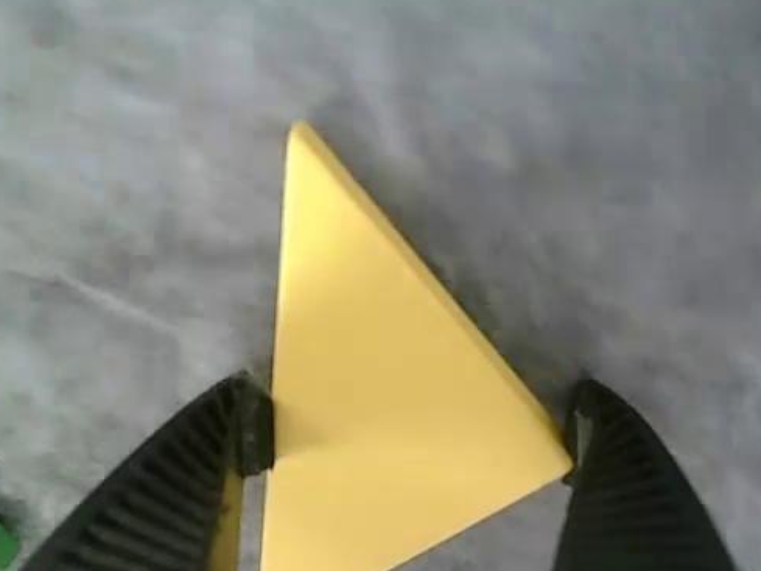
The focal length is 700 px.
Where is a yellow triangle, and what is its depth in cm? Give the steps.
Pixel: (410, 431)
Edges: (272, 378), (531, 394)
Size in the image = sqrt((531 - 272)**2 + (394 - 378)**2) = 259 px
True size ~ 4.2 cm
Distance from the camera = focal length * true size / size in the image = 700 * 4.2 / 259 = 11.4 cm
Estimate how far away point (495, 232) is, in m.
0.11
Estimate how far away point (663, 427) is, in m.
0.13
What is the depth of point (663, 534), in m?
0.09
